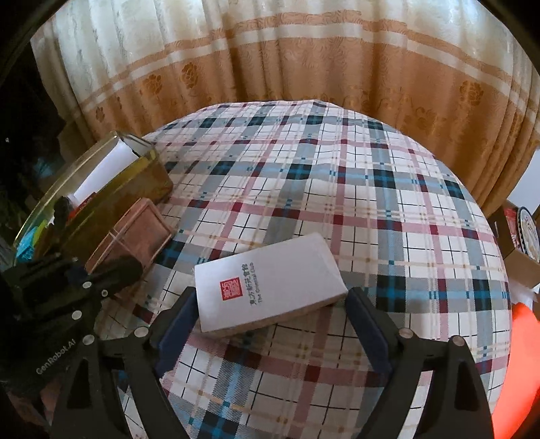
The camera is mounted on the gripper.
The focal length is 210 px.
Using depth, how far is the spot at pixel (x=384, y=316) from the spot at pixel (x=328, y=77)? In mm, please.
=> 471 millimeters
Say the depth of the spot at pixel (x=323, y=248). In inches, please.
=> 4.4 inches
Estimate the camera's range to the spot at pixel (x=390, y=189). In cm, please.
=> 15.8 centimeters
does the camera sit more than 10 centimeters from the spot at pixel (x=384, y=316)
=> Nope
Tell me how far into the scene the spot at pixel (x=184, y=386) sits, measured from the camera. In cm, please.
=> 9.3 centimeters
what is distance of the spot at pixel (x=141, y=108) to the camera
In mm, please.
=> 517 millimeters
